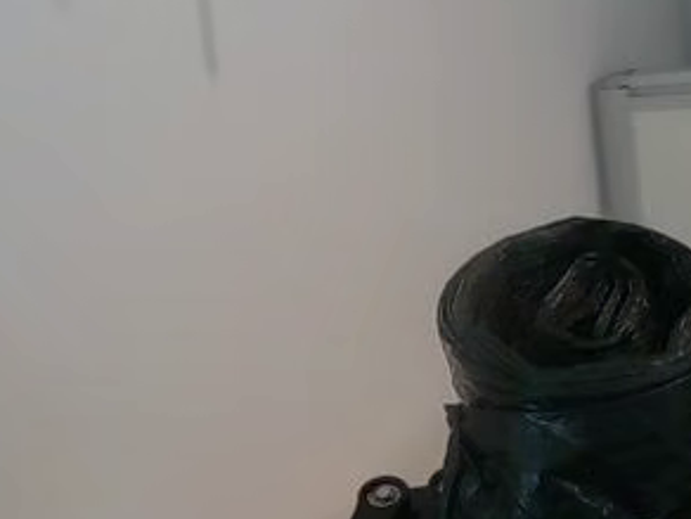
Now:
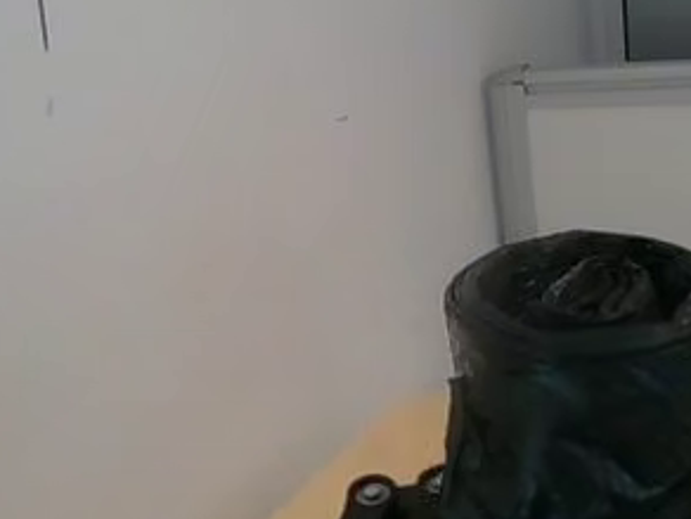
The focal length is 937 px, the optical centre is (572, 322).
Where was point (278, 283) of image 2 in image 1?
[403, 277]
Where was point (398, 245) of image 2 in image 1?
hidden
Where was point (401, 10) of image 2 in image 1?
[512, 21]
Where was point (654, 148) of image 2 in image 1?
out of view
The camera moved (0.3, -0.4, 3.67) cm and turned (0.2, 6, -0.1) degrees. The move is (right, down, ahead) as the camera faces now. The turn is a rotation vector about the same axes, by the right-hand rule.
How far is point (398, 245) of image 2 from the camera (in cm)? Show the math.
Same point in image 1: hidden, so can't triangulate
Depth by eye ≈ 70.0 cm
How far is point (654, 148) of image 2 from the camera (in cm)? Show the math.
Same point in image 1: out of view, so can't triangulate
Depth by eye ≈ 80.7 cm
